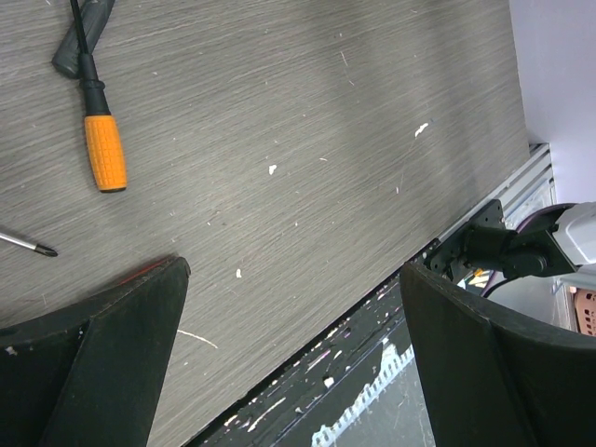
[request] please estimate depth for the point at <224, 223>
Give it in mm.
[reply] 337
[request] Compute the depth of the point at <491, 328> in camera coordinates. Give it in mm.
[reply] 81
[request] Estimate the depth separation of the point at <506, 234> relative to the point at <204, 157>. Give it in mm.
[reply] 181
[request] Estimate how far from the lens the point at <483, 327> is. Give it in mm.
[reply] 84
[request] What's the depth to the point at <385, 339> (mm)?
[reply] 471
[request] So how far away from us is the point at <162, 430> in this picture (mm)?
[reply] 320
[request] What is the distance between the point at <204, 157> and the point at <483, 327>, measured point to point (mm)?
[reply] 280
